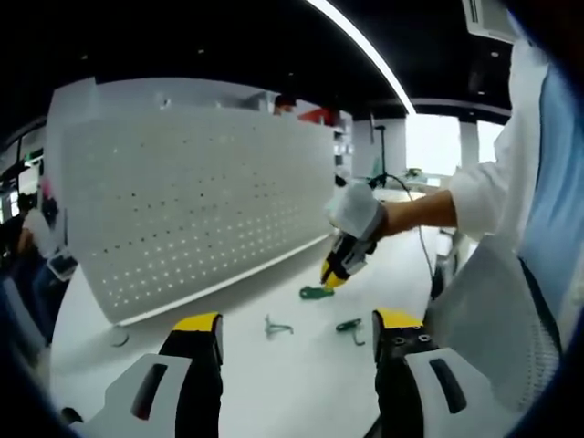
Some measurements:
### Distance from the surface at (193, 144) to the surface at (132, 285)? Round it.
28 cm

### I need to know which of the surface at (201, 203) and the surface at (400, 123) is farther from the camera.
the surface at (400, 123)

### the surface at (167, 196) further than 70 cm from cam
no

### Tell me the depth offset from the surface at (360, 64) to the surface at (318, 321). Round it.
-218 cm

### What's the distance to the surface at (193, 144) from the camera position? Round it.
30 cm

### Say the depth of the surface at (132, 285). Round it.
25 cm

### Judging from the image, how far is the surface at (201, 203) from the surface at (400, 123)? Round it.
558 cm

